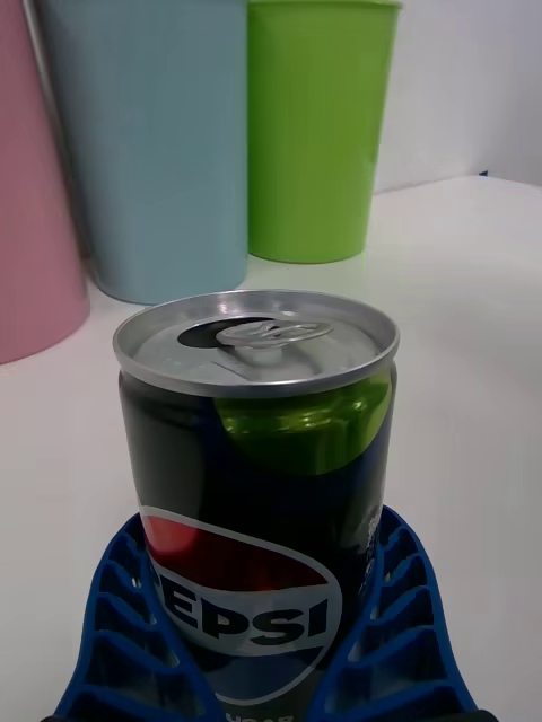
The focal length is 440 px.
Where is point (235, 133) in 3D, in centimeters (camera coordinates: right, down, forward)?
(-2.7, -18.3, 35.1)

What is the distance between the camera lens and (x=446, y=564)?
0.19 m

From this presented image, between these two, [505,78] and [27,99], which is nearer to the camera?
[27,99]

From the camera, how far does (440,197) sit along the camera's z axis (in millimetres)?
697

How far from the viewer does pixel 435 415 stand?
0.891 feet

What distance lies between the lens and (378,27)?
1.205 feet

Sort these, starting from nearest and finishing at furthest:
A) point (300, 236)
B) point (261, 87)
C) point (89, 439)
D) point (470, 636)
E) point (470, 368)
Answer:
point (470, 636), point (89, 439), point (470, 368), point (261, 87), point (300, 236)

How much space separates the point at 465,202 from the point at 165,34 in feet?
1.76

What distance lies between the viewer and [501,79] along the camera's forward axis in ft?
2.48

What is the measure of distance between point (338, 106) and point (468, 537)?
0.36 metres

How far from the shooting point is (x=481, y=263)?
0.48 m

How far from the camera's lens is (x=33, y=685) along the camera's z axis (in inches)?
6.01

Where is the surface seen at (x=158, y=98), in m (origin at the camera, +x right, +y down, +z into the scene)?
(-0.077, -0.183, 0.305)

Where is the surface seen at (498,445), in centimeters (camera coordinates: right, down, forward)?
(13.0, 4.6, 25.0)

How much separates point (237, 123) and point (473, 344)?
0.834 ft

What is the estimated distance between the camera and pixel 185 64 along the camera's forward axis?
0.30m

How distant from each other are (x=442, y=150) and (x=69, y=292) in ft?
2.25

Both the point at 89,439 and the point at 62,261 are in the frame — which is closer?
the point at 89,439

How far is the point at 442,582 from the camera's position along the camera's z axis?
182 millimetres

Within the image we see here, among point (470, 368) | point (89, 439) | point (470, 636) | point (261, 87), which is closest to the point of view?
point (470, 636)

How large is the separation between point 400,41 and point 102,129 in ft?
1.60

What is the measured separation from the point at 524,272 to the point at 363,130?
22.2cm

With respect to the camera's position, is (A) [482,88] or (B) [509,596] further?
(A) [482,88]
